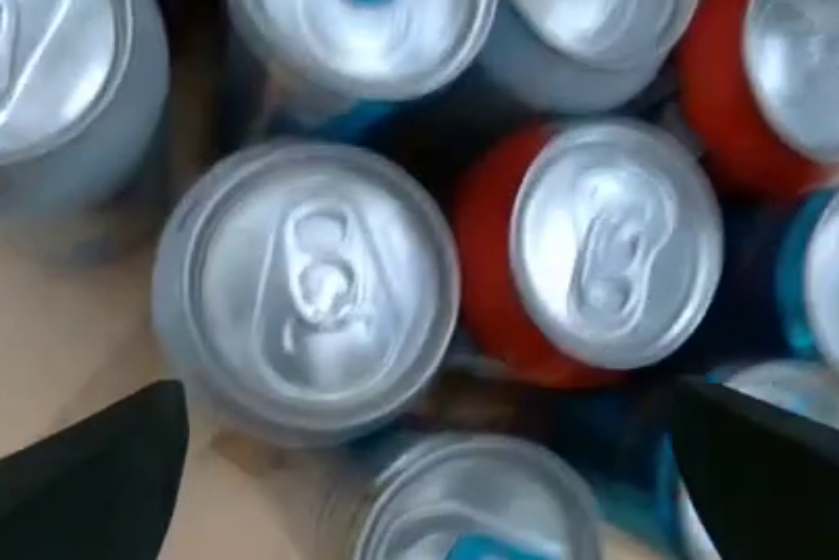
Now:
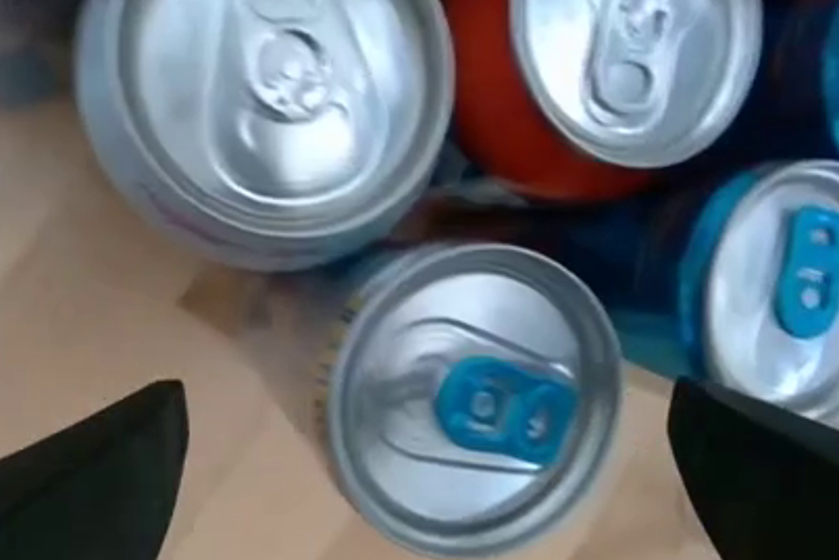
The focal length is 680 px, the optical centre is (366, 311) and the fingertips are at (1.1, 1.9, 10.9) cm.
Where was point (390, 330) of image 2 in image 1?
[404, 512]
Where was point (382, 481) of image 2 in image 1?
out of view
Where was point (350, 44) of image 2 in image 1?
[377, 270]
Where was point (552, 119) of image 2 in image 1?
[544, 326]
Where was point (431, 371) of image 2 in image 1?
[438, 549]
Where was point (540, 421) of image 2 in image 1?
out of view
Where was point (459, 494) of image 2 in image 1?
out of view
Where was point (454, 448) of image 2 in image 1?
out of view
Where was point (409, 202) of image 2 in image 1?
[419, 394]
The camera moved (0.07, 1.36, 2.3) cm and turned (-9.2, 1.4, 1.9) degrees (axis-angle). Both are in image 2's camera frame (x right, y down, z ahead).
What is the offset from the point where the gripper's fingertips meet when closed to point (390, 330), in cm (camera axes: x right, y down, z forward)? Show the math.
Match in image 1: (404, 512)
Lens distortion: small
Corrected for the turn = (404, 512) rotated by (9.2, -1.4, -1.9) degrees = (391, 397)
Parallax in y = 397 - 330 = 67 px
Pixels from centre = 397 - 311 = 86 px
Depth = (focal length · move down - pixels from centre · move ahead) / parallax = (680 · 1.36 - 86 · 2.3) / 67 = (924.8 - 197.8) / 67 = 727 / 67 = 10.9 cm
Right of the camera = (x - centre x) · depth / focal length = (390 - 366) · 10.9 / 680 = 0.4 cm
Down from the camera = (y - centre y) · depth / focal length = (330 - 311) · 10.9 / 680 = 0.3 cm
From the fingertips = (right, down, depth) - fingertips = (0.4, 0.3, 10.9) - (1.1, 1.9, 10.9) = (-0.7, -1.6, 0.0) cm
Between the fingers? maybe
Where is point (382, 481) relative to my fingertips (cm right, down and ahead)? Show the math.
Match in image 1: out of view, so can't triangulate
Depth ≈ 10.7 cm
Right of the camera = (x - centre x) · depth / focal length = (382 - 366) · 10.7 / 680 = 0.3 cm
Down from the camera = (y - centre y) · depth / focal length = (481 - 311) · 10.7 / 680 = 2.7 cm
From the fingertips = (right, down, depth) - fingertips = (0.3, 2.7, 10.7) - (1.1, 1.9, 10.9) = (-0.8, 0.8, -0.2) cm
Between the fingers? yes
